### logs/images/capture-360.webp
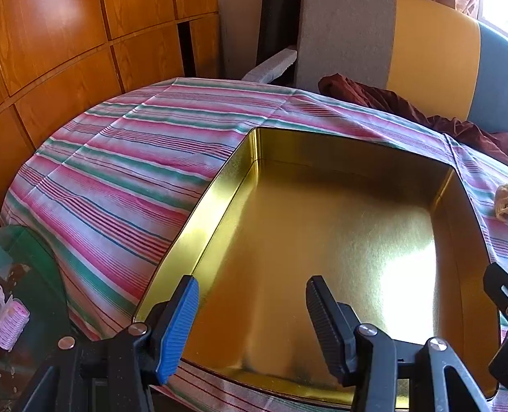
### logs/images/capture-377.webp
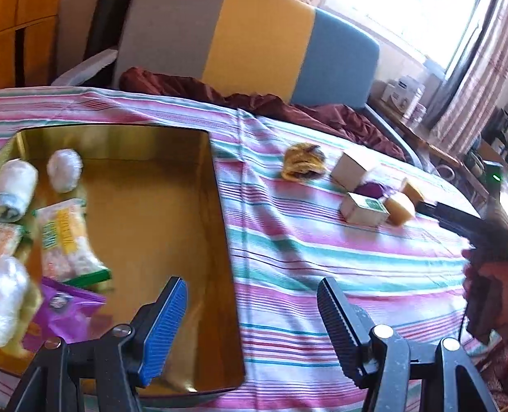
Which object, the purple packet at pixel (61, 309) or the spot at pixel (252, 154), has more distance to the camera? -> spot at pixel (252, 154)
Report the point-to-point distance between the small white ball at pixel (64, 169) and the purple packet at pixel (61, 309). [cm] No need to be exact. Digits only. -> 17
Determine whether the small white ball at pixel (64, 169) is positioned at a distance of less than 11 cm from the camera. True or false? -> false
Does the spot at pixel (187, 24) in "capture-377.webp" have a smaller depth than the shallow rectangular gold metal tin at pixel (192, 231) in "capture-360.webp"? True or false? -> false
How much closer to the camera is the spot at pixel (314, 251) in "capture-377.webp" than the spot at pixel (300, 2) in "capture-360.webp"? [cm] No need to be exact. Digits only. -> 49
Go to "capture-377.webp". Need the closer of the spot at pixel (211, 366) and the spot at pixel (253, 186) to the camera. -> spot at pixel (211, 366)
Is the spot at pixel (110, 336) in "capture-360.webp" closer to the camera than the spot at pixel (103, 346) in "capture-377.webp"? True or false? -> false
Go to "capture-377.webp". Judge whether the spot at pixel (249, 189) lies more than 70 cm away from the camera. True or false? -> false
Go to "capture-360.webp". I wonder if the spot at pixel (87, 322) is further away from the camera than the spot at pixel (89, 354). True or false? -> true
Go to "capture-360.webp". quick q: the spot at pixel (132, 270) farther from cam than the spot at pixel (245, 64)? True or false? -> false
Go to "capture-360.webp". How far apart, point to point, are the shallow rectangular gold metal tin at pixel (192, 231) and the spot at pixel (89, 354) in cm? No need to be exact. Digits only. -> 15
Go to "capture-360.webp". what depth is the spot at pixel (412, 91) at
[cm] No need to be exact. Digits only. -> 75
